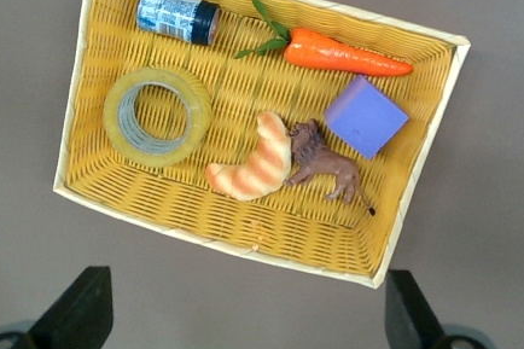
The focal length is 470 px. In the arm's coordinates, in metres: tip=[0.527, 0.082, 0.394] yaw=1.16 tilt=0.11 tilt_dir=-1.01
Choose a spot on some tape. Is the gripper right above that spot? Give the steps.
Tape: pixel (134, 144)
Where the gripper would land: (291, 93)
Error right in the image ≈ -0.177 m
Error up in the image ≈ -0.050 m
Image right, in the arm's axes = (cos(yaw), sin(yaw)) = (cos(1.16), sin(1.16)) = (0.399, 0.917)
Image up, in the arm's axes = (-sin(yaw), cos(yaw)) = (-0.917, 0.399)
Move = error right · image right + error up · image up = -0.177 · (0.399, 0.917) + (-0.050) · (-0.917, 0.399) = (-0.025, -0.182) m
Target = tip + move = (0.527, 0.082) + (-0.025, -0.182) = (0.502, -0.100) m
Length of the move = √((-0.025)² + (-0.182)²) = 0.184 m
Lined up (within 0.02 m)? 0.184 ≥ 0.02, so no
